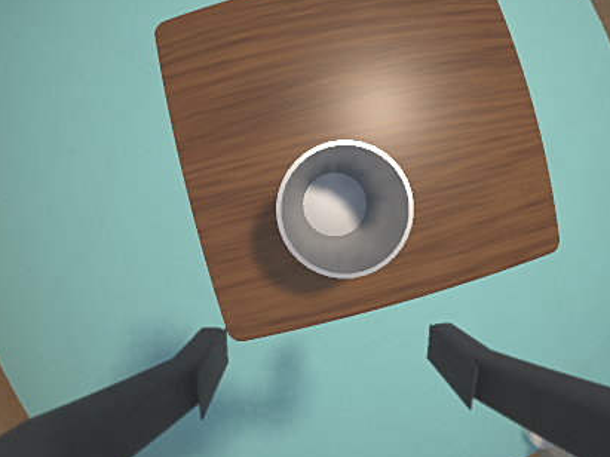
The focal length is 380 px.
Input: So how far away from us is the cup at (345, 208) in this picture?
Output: The camera depth at the cup at (345, 208) is 325 millimetres.
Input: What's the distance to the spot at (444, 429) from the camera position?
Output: Relative to the camera, the spot at (444, 429) sits at a depth of 353 millimetres.
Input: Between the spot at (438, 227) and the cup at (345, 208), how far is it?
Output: The estimated distance from the spot at (438, 227) to the cup at (345, 208) is 89 millimetres.
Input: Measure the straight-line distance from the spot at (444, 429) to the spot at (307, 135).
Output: The estimated distance from the spot at (307, 135) to the spot at (444, 429) is 338 millimetres.
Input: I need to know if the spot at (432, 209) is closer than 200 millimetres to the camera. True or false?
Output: False
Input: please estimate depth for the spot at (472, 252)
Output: The depth of the spot at (472, 252) is 333 millimetres.
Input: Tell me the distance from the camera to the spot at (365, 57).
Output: As far as I can tell, the spot at (365, 57) is 316 millimetres from the camera.
